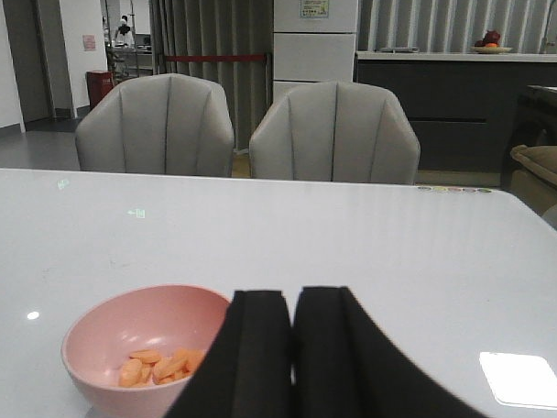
From the camera's viewpoint, the closer of the spot at pixel [212, 127] and the spot at pixel [121, 177] is the spot at pixel [121, 177].
The spot at pixel [123, 184] appears at a camera distance of 35 inches.
Of the spot at pixel [376, 314] and the spot at pixel [89, 146], the more distant from the viewpoint is the spot at pixel [89, 146].
The distance between the lens and the spot at pixel [332, 283] is 21 inches.
The photo places the spot at pixel [489, 360] at a depth of 17 inches.
Measured point to point, the spot at pixel [89, 146] and the spot at pixel [376, 314] are 44 inches apart.
